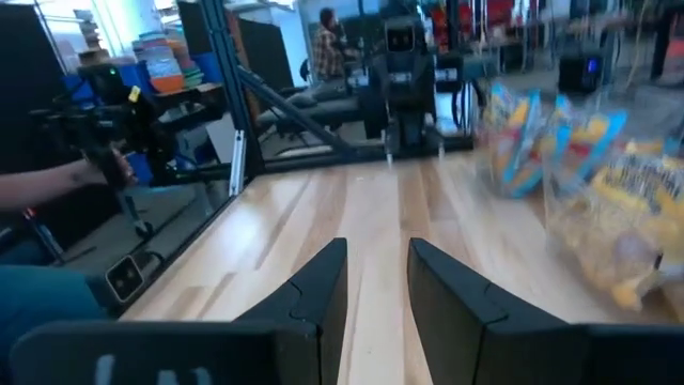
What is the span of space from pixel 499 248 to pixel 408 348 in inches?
7.19

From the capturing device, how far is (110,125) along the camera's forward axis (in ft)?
2.613

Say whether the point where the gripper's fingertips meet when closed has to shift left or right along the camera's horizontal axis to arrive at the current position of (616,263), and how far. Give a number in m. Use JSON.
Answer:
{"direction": "right", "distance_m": 0.228}

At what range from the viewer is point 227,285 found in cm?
45.6

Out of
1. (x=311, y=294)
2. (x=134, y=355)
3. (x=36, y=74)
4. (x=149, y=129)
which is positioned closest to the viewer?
(x=134, y=355)

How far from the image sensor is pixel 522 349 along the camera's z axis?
48 mm

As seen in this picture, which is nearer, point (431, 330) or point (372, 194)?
point (431, 330)

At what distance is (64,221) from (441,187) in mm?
3008

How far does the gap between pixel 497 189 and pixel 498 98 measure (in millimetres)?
158

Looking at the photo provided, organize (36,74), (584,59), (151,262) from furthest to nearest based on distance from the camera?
1. (584,59)
2. (36,74)
3. (151,262)

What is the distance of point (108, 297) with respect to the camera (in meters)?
0.418

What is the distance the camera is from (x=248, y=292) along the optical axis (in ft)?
1.419

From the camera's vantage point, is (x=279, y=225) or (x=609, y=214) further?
(x=279, y=225)

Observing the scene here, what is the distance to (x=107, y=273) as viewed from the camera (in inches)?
16.42

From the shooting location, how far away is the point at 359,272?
38.1 cm

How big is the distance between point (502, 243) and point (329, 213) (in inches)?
11.14

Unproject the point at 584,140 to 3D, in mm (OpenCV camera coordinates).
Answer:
(353, -80, 510)

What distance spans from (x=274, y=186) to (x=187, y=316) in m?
0.412

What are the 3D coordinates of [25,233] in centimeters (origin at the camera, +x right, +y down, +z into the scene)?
(-194.1, 23.6, 205.7)

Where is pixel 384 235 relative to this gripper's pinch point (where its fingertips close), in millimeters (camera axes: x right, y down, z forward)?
(41, 39, 373)

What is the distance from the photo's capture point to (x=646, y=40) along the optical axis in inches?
138.00

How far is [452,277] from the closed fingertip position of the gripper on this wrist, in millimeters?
35

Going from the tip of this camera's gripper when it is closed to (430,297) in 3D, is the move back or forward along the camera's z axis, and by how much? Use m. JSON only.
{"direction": "back", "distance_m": 0.026}

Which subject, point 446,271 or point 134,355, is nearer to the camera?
point 134,355

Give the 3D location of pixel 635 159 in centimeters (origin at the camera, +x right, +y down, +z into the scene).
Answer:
(27.1, -3.3, 32.1)

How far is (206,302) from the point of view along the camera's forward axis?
42.9 cm

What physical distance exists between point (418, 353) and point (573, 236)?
213 mm
